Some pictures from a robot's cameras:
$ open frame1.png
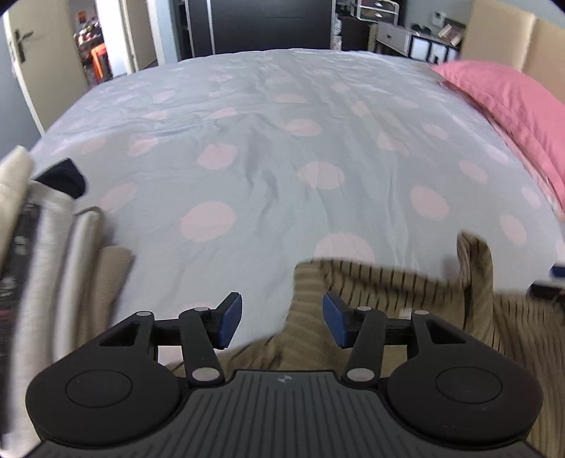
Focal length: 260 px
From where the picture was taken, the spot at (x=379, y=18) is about 152.9 centimeters away.
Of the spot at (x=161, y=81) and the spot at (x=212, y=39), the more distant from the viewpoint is the spot at (x=212, y=39).
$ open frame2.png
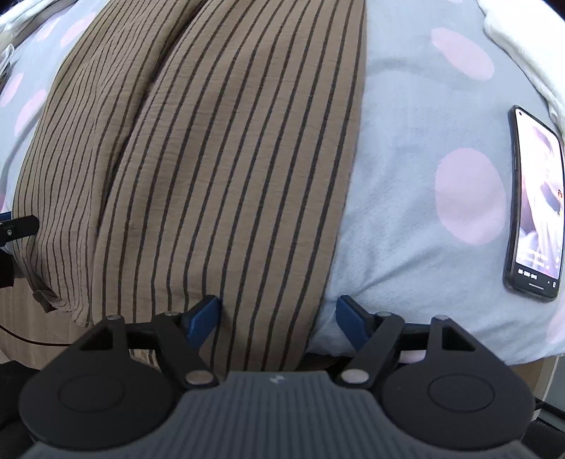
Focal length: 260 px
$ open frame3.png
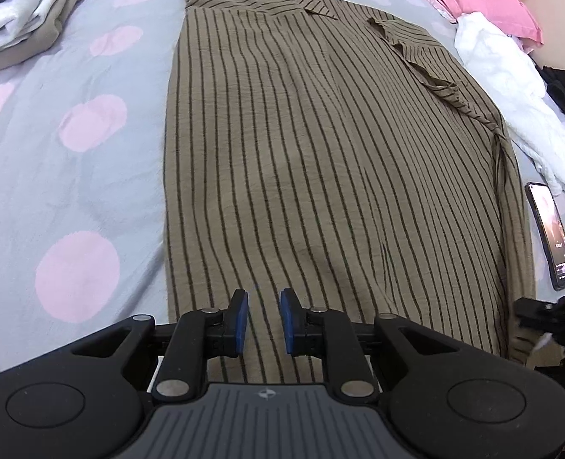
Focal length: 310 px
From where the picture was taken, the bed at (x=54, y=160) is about 22.9 centimeters away.
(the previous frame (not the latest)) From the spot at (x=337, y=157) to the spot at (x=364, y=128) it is 2.7 centimeters.
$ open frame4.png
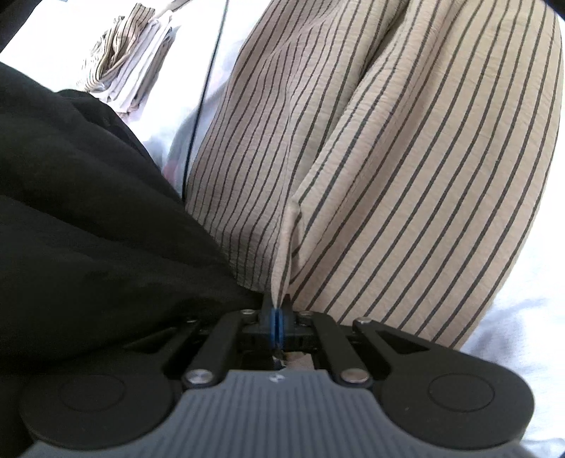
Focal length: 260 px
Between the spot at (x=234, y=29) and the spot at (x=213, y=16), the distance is 13.4 centimeters.
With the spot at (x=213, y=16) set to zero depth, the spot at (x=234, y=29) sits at -5.4 centimeters.
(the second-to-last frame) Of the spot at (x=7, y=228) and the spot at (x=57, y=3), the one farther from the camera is the spot at (x=57, y=3).
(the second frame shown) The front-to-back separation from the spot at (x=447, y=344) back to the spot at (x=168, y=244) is 7.9 centimeters.
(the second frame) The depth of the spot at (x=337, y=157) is 14.3 centimeters.
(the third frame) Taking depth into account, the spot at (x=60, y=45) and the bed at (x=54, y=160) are 22.1 centimeters apart.
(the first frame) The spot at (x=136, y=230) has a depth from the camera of 32.4 centimeters.
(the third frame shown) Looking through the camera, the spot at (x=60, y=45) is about 29.4 centimeters away.
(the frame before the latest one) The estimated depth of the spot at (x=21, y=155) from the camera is 22.2 centimeters.
